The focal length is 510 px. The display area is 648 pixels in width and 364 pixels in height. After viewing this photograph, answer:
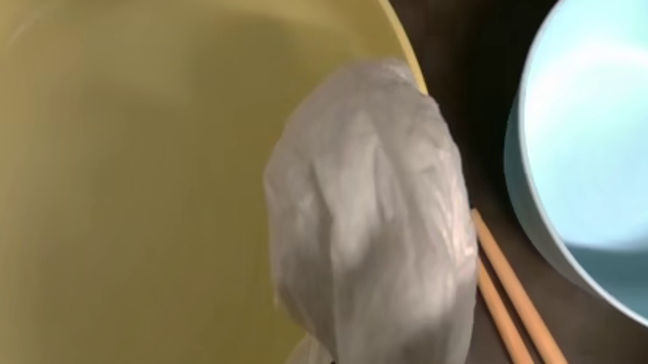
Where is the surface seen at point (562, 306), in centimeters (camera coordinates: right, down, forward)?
(8.6, 4.5, 17.1)

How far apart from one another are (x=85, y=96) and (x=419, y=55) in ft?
0.385

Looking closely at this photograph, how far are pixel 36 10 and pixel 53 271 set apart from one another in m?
0.088

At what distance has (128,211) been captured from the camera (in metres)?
0.175

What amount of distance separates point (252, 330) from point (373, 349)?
102 mm

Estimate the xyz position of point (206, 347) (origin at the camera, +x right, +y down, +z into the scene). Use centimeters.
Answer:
(-3.7, 5.3, 16.4)

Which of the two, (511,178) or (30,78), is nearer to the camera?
(511,178)

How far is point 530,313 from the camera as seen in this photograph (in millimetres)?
166

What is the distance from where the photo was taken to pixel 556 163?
0.177 metres

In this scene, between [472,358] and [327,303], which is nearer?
[327,303]

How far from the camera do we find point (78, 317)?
0.168 metres

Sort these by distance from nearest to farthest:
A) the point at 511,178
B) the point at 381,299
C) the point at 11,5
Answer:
the point at 381,299
the point at 511,178
the point at 11,5

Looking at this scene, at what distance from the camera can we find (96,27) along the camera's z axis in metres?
0.185

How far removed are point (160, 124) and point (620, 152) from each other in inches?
6.54

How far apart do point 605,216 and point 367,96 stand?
0.443 feet

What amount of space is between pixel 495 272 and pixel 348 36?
0.094 meters

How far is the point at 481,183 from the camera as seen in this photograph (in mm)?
180

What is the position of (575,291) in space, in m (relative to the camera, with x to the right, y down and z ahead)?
(0.091, 0.039, 0.172)

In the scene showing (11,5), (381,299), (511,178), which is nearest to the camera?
(381,299)

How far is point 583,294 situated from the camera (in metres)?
0.172

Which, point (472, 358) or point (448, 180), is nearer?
point (448, 180)

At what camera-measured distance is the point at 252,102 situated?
17.8cm

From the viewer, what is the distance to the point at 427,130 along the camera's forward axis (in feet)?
0.255
